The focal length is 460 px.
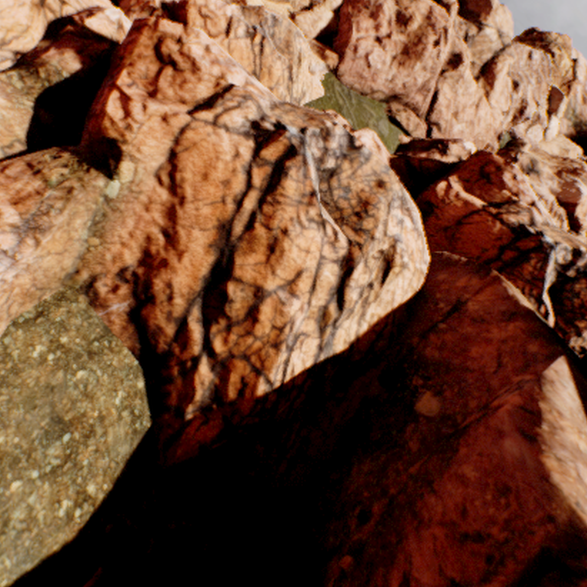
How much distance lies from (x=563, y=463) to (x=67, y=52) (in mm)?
16254

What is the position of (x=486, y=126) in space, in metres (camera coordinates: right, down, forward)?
(12.05, -10.54, 27.70)

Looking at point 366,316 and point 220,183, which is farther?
point 366,316

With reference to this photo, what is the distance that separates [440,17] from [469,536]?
24626 mm

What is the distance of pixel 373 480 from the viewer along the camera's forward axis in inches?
481

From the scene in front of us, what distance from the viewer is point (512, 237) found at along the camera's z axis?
18.4 meters

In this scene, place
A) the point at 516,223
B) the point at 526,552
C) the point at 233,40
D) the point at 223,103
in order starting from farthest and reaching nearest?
the point at 516,223 > the point at 233,40 > the point at 223,103 > the point at 526,552

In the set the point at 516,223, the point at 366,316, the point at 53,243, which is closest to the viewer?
the point at 53,243

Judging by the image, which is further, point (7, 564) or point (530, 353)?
point (530, 353)

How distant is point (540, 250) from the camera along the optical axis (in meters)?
17.7

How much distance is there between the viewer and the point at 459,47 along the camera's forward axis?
82.1 feet

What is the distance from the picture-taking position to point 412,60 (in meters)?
22.8

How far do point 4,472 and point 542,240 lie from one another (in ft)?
61.1

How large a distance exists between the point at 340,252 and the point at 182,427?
6.03 metres

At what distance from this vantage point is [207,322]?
11640 mm

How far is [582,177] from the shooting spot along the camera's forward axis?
3155cm

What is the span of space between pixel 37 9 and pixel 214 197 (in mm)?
8286

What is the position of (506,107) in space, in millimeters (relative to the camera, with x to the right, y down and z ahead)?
(13472, -11843, 27931)

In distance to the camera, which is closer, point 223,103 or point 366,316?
point 223,103

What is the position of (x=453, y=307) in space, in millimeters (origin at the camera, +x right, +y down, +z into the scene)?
(5335, 384, 15475)

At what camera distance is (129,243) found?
11375 millimetres

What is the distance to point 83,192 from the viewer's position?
34.8 feet

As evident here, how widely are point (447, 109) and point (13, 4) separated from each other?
858 inches
